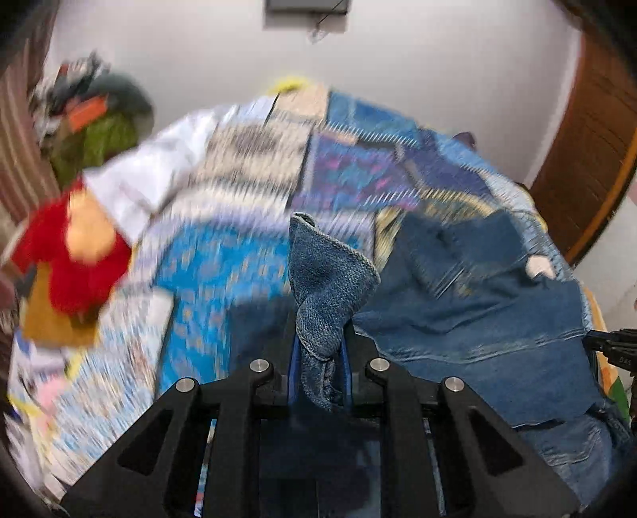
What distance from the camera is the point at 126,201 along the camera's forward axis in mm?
329

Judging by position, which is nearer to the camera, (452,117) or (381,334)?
(381,334)

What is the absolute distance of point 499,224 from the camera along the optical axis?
0.883 feet

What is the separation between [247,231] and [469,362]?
32.1 cm

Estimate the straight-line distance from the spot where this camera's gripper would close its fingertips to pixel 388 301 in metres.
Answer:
0.157

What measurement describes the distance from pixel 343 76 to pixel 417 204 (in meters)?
1.175

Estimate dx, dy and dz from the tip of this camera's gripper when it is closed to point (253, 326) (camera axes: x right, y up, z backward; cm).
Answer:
(-6.4, -3.3, -9.7)

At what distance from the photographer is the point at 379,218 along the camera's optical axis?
1.078ft

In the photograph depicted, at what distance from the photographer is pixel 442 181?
0.391 meters

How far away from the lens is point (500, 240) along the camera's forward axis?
0.260m

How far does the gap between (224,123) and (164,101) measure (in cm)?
102.0

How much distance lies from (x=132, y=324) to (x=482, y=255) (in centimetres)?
41.6

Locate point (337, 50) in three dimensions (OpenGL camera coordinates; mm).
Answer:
(98, 1087, -950)

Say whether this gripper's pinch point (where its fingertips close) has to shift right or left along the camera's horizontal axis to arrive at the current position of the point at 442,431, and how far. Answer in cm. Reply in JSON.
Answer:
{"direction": "right", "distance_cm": 3.6}

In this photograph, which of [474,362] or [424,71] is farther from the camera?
[424,71]

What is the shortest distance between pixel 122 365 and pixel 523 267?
48.1 centimetres

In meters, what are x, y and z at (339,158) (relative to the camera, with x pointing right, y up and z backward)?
(0.044, 0.209, -0.492)

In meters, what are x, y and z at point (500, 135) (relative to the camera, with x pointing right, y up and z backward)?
(1.396, 0.929, -1.318)

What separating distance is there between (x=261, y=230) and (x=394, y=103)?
1.352m

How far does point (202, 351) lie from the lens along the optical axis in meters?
0.210

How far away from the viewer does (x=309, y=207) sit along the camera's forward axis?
355mm

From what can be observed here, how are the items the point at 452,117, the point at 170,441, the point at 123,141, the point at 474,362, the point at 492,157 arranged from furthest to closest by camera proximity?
the point at 492,157, the point at 452,117, the point at 123,141, the point at 474,362, the point at 170,441

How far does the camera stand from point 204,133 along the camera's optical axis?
496 millimetres

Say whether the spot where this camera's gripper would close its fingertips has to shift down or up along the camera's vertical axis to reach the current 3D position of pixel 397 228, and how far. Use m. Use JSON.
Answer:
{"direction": "up", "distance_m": 0.073}

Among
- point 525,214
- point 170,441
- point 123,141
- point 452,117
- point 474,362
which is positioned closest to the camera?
point 170,441

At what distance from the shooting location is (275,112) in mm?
519
